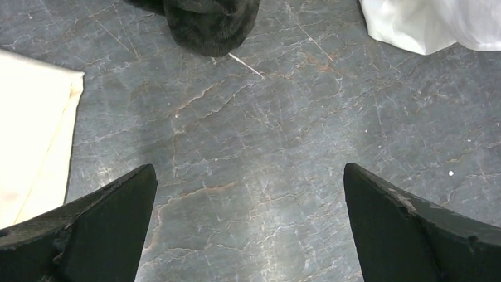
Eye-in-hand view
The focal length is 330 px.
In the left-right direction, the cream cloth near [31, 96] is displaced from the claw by 7.6 inches to the left.
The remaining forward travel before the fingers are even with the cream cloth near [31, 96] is 4.8 inches.
